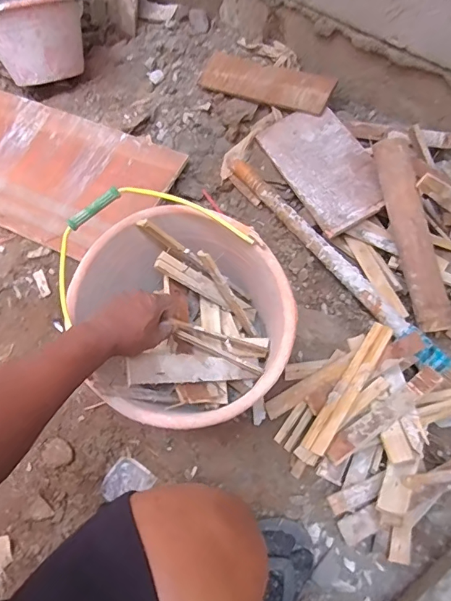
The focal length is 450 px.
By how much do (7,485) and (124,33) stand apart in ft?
3.967

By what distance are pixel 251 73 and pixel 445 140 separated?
479 millimetres

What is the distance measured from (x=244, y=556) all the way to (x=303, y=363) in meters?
0.510

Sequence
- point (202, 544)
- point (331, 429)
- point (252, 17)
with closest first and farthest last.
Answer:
point (202, 544), point (331, 429), point (252, 17)

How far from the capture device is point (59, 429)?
768 mm

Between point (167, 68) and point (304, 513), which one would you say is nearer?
point (304, 513)

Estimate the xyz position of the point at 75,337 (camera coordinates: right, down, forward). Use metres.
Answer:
(-0.158, 0.039, 0.473)

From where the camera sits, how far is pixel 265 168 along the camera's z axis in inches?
39.15

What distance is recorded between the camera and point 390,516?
23.96 inches

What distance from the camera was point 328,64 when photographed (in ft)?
3.444

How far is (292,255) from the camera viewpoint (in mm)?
900

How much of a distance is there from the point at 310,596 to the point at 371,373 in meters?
0.337

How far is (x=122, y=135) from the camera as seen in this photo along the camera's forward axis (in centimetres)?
100.8

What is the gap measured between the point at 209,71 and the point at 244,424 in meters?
0.864

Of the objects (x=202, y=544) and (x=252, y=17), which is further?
(x=252, y=17)

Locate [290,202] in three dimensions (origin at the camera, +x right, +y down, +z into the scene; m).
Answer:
(0.140, -0.212, 0.961)

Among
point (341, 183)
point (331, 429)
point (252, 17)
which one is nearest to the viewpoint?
point (331, 429)

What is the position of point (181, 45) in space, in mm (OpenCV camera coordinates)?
(-117, -674, 1180)

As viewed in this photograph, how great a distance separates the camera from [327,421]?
2.194 feet

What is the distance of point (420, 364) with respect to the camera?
2.427 ft

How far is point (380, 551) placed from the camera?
65.1 cm

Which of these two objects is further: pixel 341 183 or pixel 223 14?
pixel 223 14

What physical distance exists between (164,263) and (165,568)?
0.464 metres
